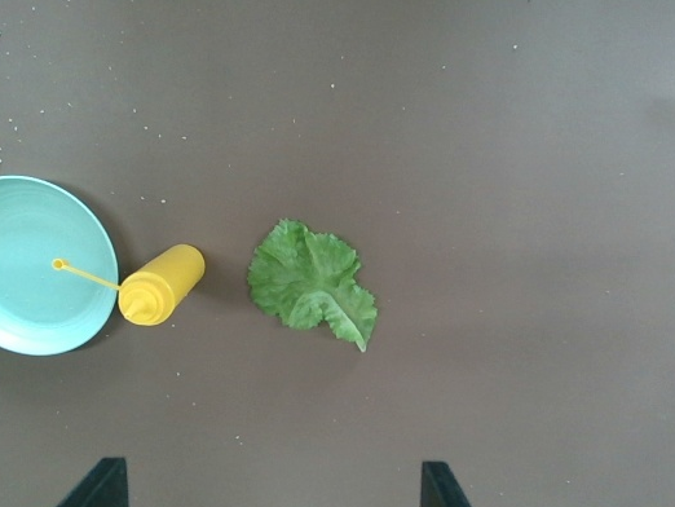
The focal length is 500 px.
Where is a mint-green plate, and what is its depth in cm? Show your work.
Position in the image: (3, 230)
Endpoints: (25, 176), (25, 353)
Apparent size = 353 - 176 = 177 px
True size ≈ 19.9 cm
Depth = focal length · true size / apparent size = 500 · 19.9 / 177 = 56.2 cm
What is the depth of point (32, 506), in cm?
64.9
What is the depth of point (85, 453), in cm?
62.7
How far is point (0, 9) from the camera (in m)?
0.494
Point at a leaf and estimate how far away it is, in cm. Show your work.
Position in the image: (301, 269)
Endpoints: (253, 260), (374, 301)
Apparent size = √((374 - 253)² + (301 - 260)²) = 128 px
True size ≈ 14.3 cm
Depth = focal length · true size / apparent size = 500 · 14.3 / 128 = 55.9 cm
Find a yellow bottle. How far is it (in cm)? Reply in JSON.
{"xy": [151, 291], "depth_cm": 41.2}
